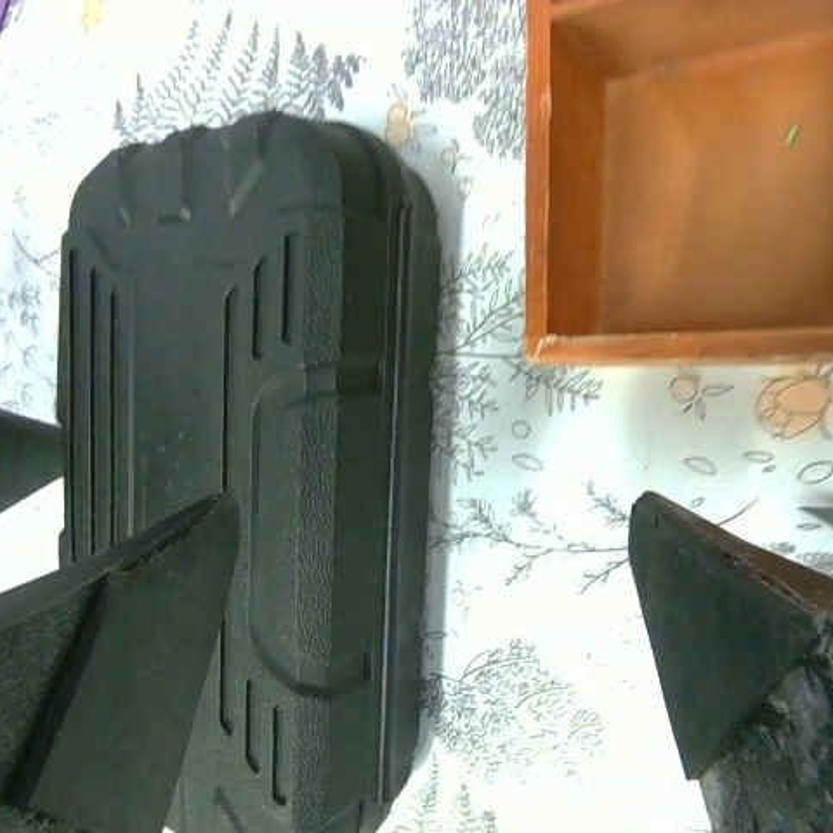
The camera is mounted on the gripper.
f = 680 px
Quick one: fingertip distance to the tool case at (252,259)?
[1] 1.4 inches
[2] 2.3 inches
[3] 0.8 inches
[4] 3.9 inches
4
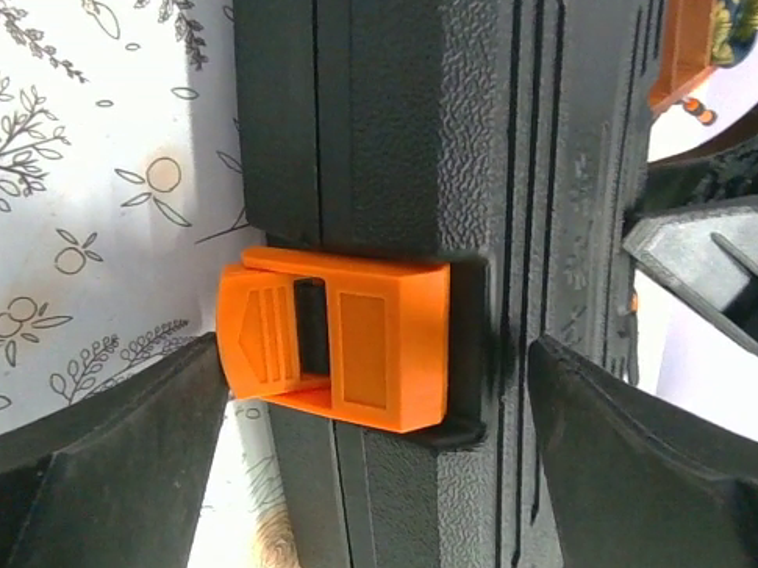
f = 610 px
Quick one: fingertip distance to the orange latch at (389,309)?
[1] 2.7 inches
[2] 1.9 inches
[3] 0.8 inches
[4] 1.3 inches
4
